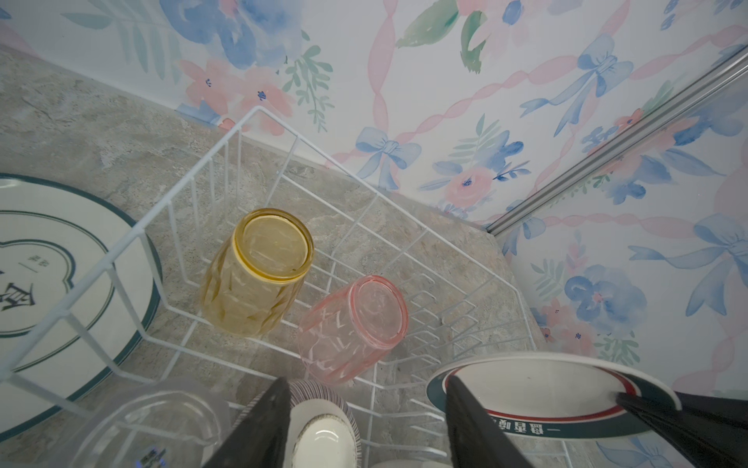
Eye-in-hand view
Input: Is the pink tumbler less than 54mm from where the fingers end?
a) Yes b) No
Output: b
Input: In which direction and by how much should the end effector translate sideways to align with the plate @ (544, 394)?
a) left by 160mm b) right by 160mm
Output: b
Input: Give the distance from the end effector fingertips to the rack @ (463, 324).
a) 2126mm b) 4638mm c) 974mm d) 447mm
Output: d
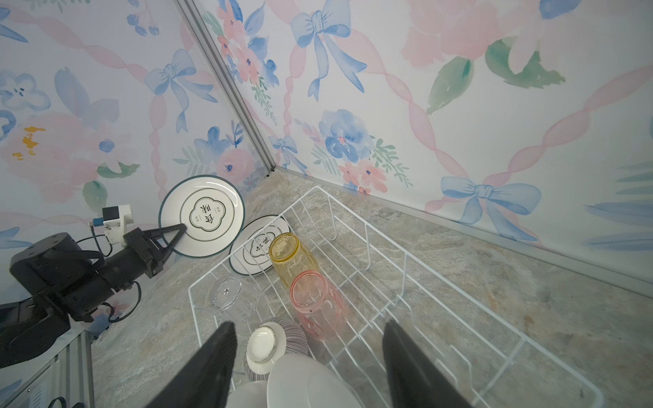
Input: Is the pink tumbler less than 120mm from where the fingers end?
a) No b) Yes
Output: a
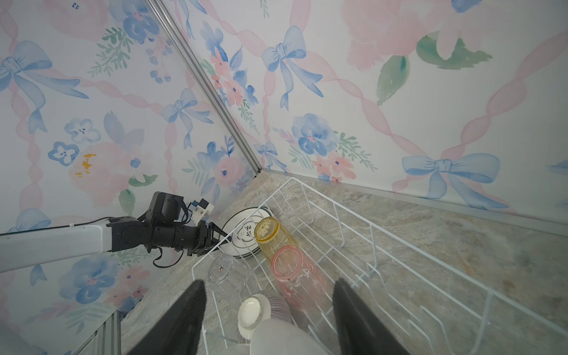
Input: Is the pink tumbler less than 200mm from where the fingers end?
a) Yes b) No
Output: b
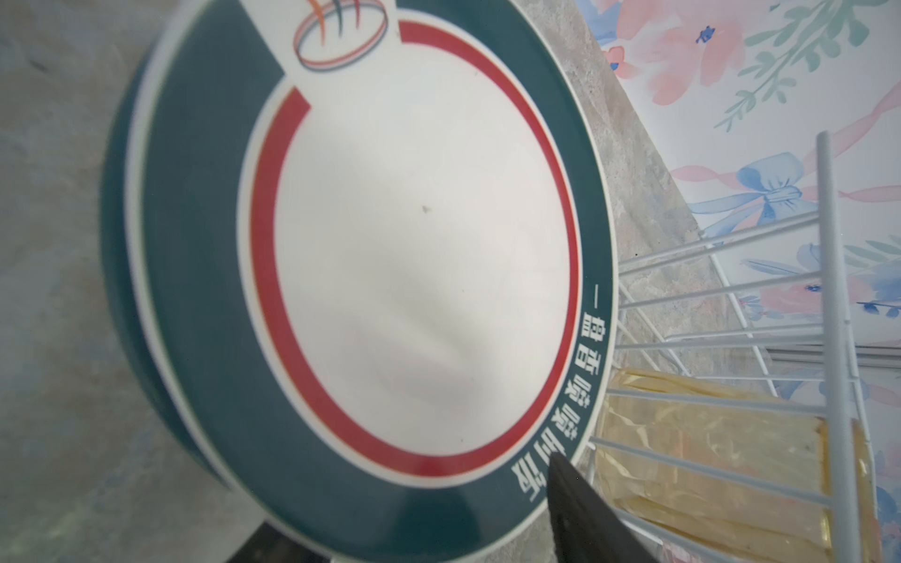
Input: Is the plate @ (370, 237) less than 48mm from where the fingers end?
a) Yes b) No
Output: b
